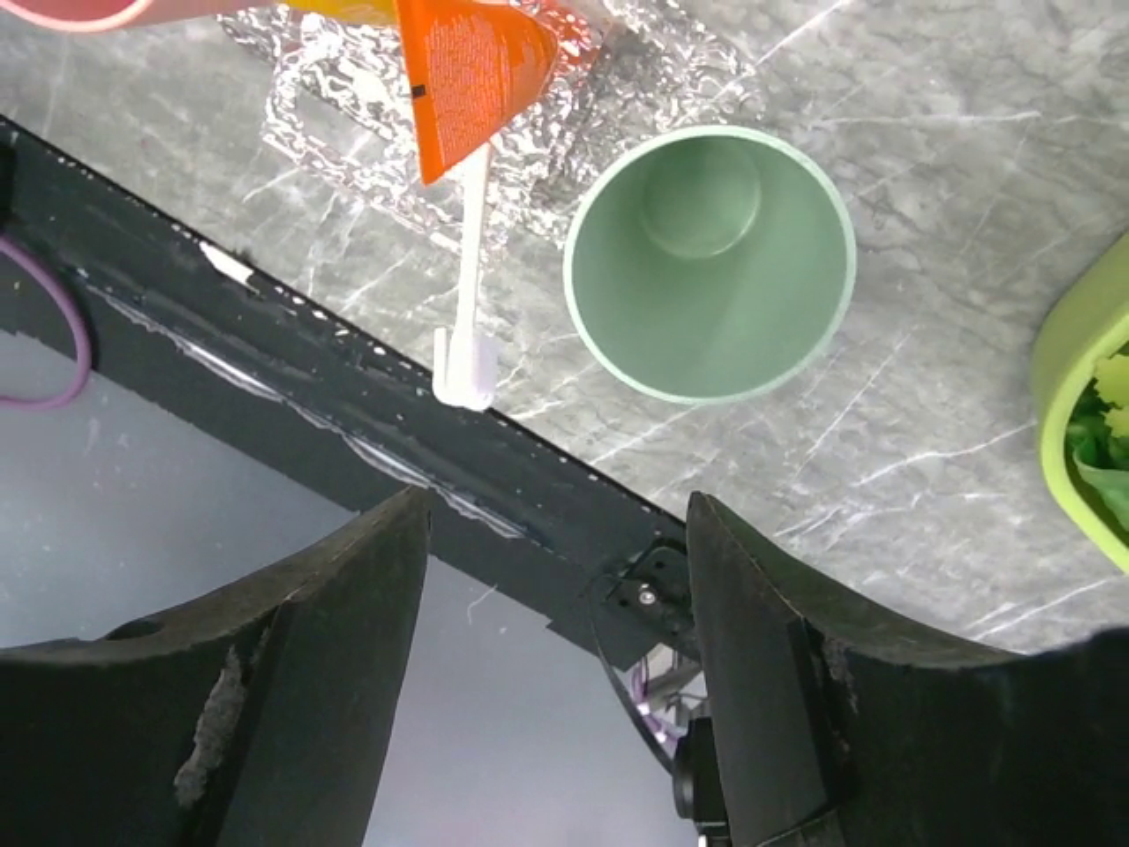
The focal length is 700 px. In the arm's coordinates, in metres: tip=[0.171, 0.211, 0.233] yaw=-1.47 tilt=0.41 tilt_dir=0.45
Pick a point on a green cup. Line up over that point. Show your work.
Green cup: at (711, 246)
Spot straight below the gripper: (604, 344)
Gap right in the image ≈ 0.036 m
Gap up in the image ≈ 0.002 m
Image right, in the arm's axes = (cos(yaw), sin(yaw)) = (cos(-1.47), sin(-1.47)) = (0.101, -0.995)
Image up, in the arm's axes = (-sin(yaw), cos(yaw)) = (0.995, 0.101)
Move = gap right × image right + gap up × image up = 0.036 × (0.101, -0.995) + 0.002 × (0.995, 0.101) = (0.006, -0.036) m
Goal = tip + move = (0.171, 0.211) + (0.006, -0.036) = (0.177, 0.175) m
Length of the move = √(0.006² + (-0.036)²) = 0.036 m
Already lined up (within 0.02 m)? 0.036 ≥ 0.02, so no
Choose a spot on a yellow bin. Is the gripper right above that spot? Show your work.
Yellow bin: at (1084, 330)
Spot straight below the gripper: (604, 344)
Gap right in the image ≈ 0.185 m
Gap up in the image ≈ -0.014 m (measured parallel to the ground, though from here the point appears above the landing spot)
Image right, in the arm's axes = (cos(yaw), sin(yaw)) = (cos(-1.47), sin(-1.47)) = (0.101, -0.995)
Image up, in the arm's axes = (-sin(yaw), cos(yaw)) = (0.995, 0.101)
Move = gap right × image right + gap up × image up = 0.185 × (0.101, -0.995) + (-0.014) × (0.995, 0.101) = (0.005, -0.185) m
Goal = tip + move = (0.171, 0.211) + (0.005, -0.185) = (0.176, 0.026) m
Length of the move = √(0.005² + (-0.185)²) = 0.185 m
Lined up (within 0.02 m)? 0.185 ≥ 0.02, so no
